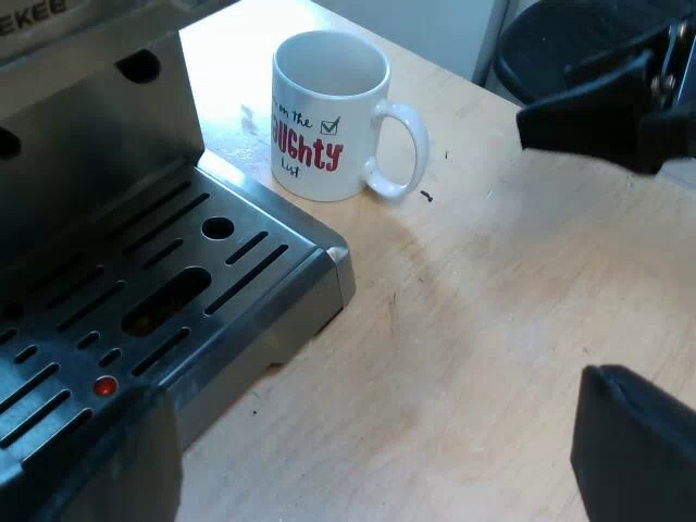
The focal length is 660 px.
- Placing a thin print of this photo face down on a lightbox and looking down through the paper, which side would the espresso machine at column 160, row 277 appear on: right or left?
- Right.
- If a printed copy of the photo were rotated by 180 degrees twice, where would the espresso machine at column 160, row 277 be, left or right?
- Left.
